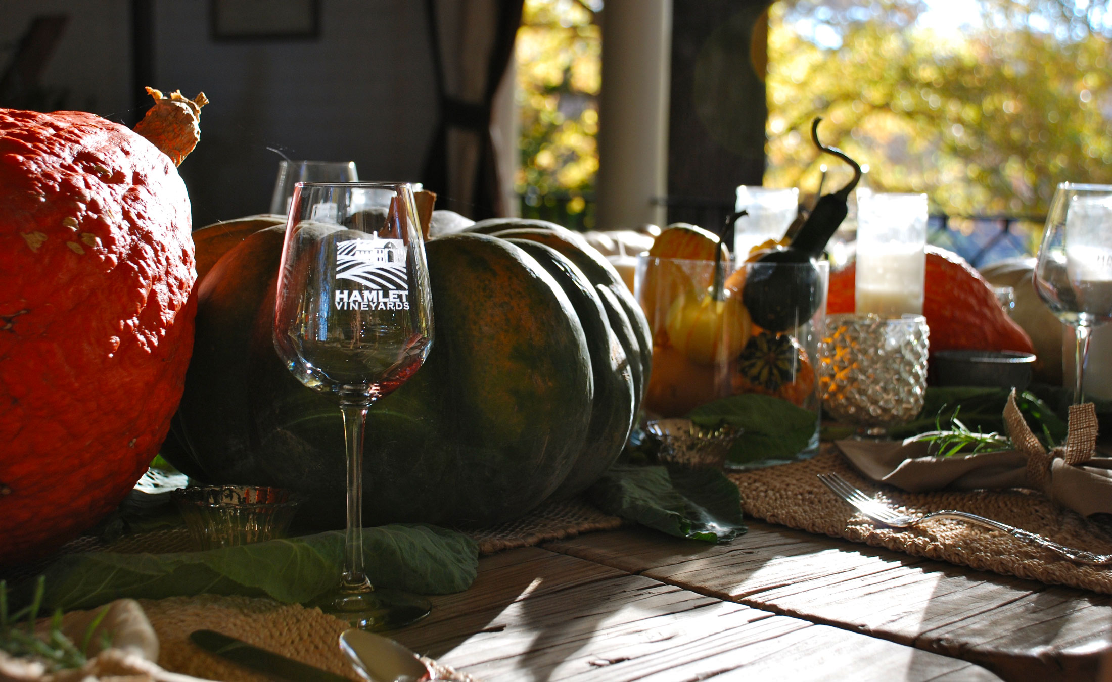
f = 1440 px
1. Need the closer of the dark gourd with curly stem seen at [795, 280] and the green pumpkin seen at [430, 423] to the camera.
green pumpkin
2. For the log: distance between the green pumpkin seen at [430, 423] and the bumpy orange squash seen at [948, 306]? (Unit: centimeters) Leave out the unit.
65.3
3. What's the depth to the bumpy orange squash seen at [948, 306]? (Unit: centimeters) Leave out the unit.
136.0
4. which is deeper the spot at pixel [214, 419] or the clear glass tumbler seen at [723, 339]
clear glass tumbler seen at [723, 339]
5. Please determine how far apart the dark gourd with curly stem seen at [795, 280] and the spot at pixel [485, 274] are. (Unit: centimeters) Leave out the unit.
32.1
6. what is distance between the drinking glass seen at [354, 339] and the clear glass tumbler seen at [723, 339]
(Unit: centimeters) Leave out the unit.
43.8
